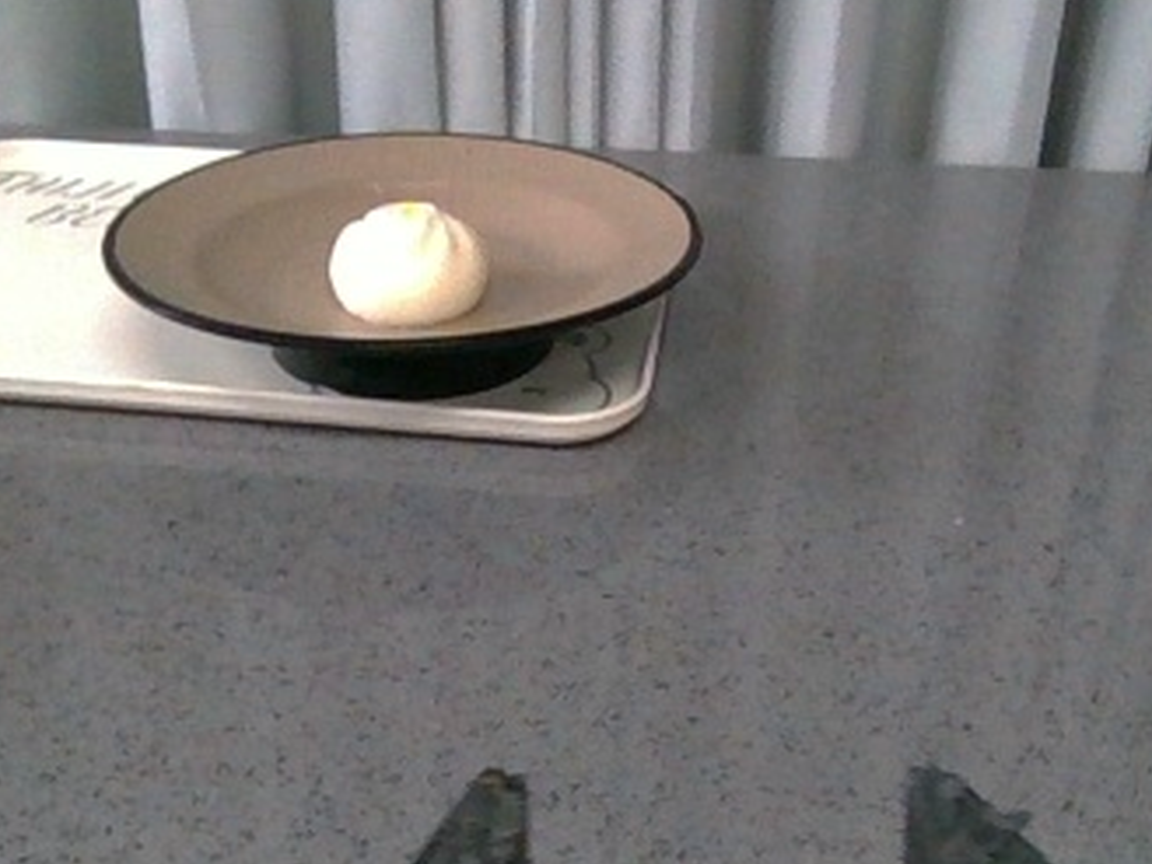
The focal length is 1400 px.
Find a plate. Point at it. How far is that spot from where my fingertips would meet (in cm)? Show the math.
Where the fingertips would meet: at (685, 809), depth ≈ 10.0 cm
Plate: at (586, 236), depth ≈ 56.7 cm
Forward = object depth − fingertip depth = 56.7 − 10.0 = 46.7 cm
Right of the fingertips ≈ -0.3 cm
Down from the fingertips ≈ -12.8 cm
Distance = √(forward² + right² + down²) = √(46.7² + (-0.3)² + (-12.8)²) = 48.4 cm
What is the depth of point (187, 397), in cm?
49.4
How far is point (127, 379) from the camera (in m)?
0.523
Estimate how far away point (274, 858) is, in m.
0.319
